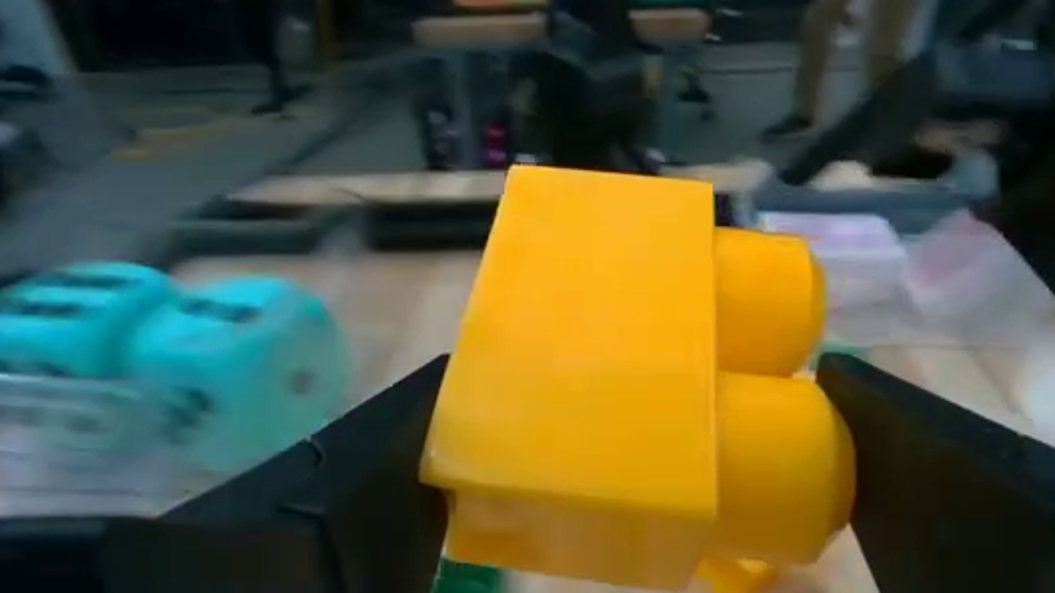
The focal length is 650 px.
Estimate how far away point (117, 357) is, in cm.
34.0
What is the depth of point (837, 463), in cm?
8.9
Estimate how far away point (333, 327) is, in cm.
37.3
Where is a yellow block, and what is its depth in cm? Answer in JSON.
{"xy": [625, 387], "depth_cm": 9.0}
